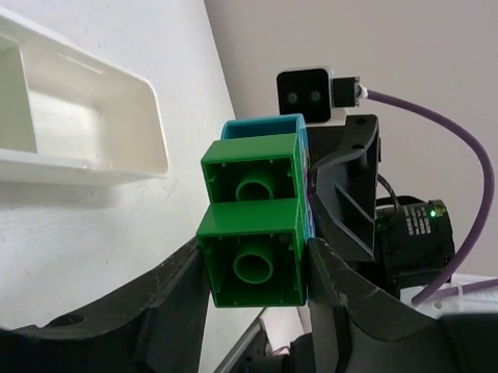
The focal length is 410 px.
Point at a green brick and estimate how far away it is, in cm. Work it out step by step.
Position in the image: (252, 241)
Endpoints: (249, 202), (253, 306)
Span in pixels = sqrt((253 - 249)^2 + (306 - 202)^2) = 104 px
Real span ≈ 3.5 cm
Depth = focal length * real span / span in pixels = 410 * 3.5 / 104 = 13.8 cm
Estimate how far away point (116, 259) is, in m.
0.38
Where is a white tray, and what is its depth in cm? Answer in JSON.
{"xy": [51, 114], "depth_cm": 33.8}
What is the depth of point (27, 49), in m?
0.28
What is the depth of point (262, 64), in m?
0.80
